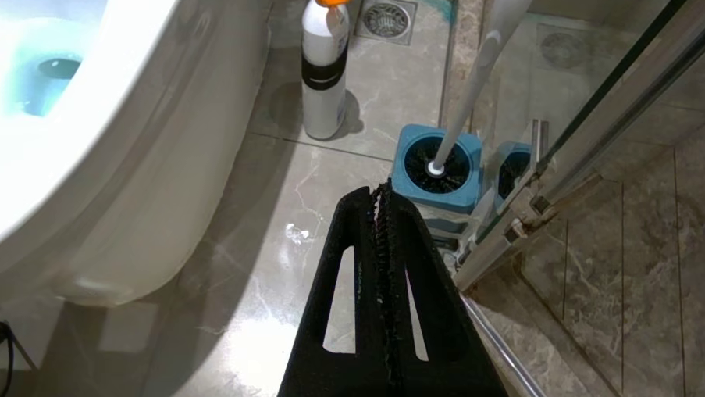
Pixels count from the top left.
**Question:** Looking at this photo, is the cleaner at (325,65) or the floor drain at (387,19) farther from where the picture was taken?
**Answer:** the floor drain

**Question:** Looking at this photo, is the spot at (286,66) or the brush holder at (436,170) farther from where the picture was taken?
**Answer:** the spot at (286,66)

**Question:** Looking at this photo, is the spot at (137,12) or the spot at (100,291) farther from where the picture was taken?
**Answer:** the spot at (100,291)

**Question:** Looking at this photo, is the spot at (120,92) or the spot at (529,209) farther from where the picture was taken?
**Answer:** the spot at (529,209)

